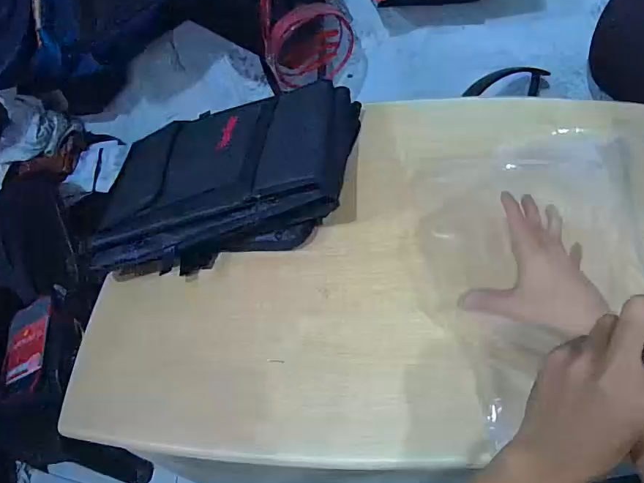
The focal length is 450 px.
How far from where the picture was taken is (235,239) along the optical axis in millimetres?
525

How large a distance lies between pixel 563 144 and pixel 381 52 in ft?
2.532

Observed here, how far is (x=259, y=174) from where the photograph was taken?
0.533m

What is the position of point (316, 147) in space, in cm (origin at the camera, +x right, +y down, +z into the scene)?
(-1.1, -11.8, 56.1)

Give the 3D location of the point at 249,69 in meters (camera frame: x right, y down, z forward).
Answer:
(-0.242, -0.514, 1.288)

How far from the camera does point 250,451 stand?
42.0 centimetres

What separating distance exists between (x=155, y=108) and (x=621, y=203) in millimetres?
1357

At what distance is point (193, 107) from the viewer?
1366 millimetres

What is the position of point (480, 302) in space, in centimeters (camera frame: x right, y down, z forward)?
(13.6, 5.2, 36.8)

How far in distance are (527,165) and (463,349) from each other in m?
0.275

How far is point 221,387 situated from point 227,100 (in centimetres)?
109.8

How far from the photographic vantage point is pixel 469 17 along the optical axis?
3.494 ft

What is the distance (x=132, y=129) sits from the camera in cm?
143.4

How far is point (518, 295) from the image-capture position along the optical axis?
0.360m

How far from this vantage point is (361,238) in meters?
0.537

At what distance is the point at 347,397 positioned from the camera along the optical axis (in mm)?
410

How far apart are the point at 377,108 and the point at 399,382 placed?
18.86 inches
